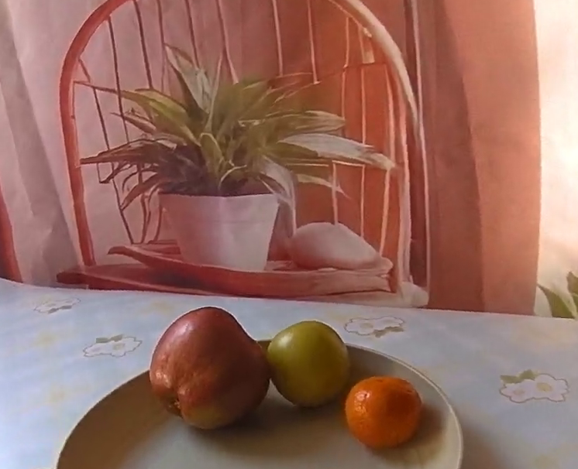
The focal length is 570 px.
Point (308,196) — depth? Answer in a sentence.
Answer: Point (308,196) is at a depth of 0.575 m.
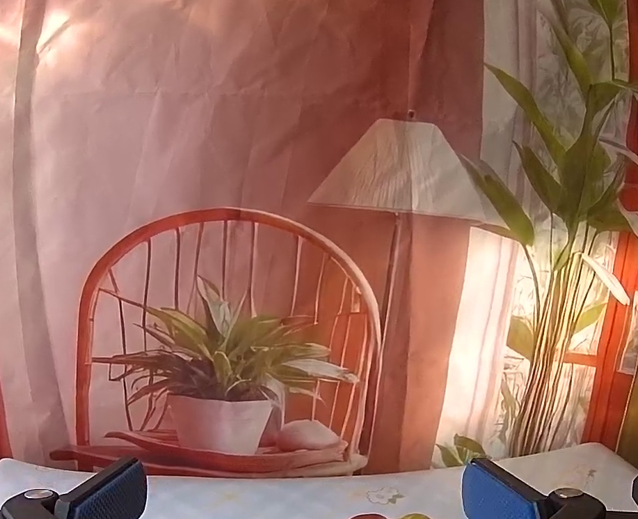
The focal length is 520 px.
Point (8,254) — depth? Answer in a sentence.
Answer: Point (8,254) is at a depth of 0.585 m.
